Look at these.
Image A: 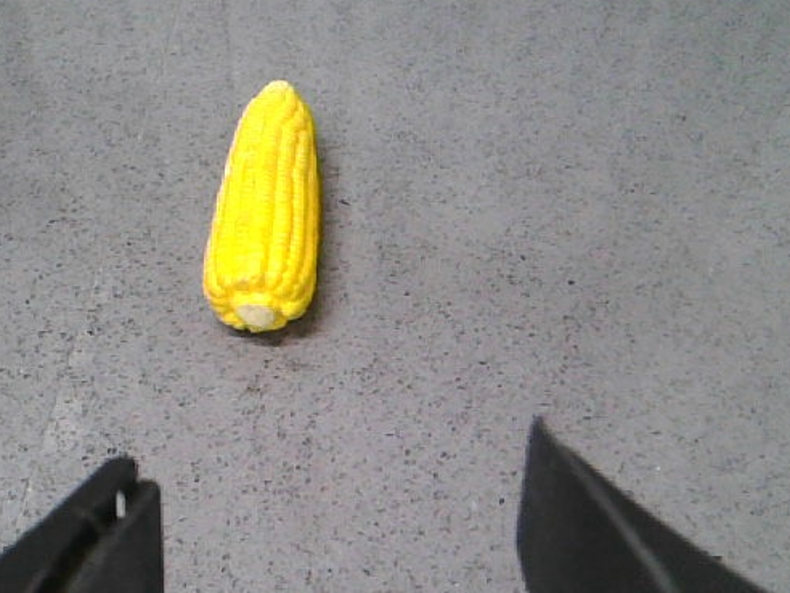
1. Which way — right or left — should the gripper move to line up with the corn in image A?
left
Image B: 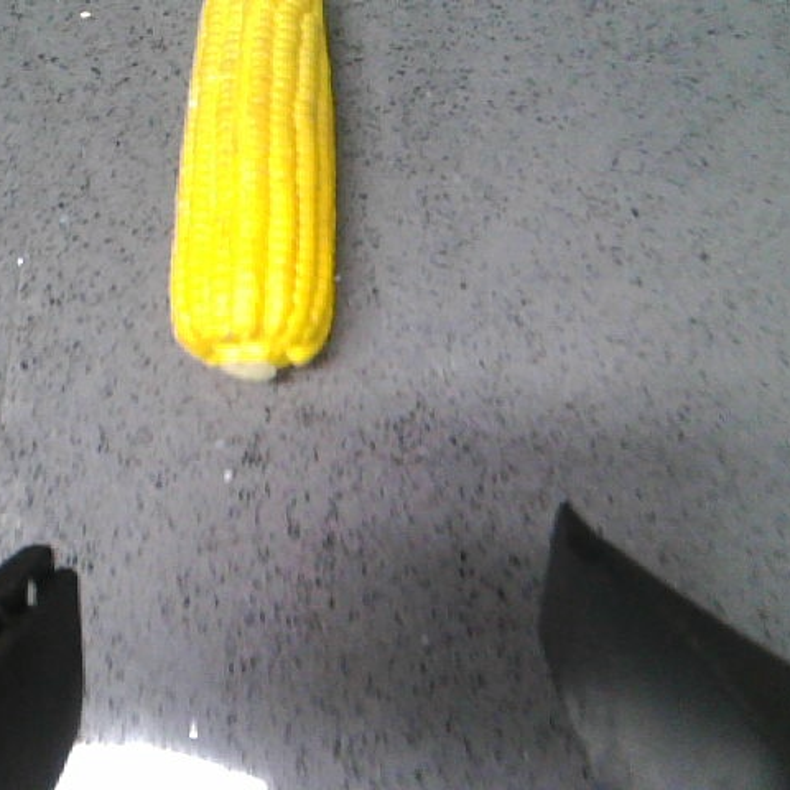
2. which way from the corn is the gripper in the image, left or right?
right
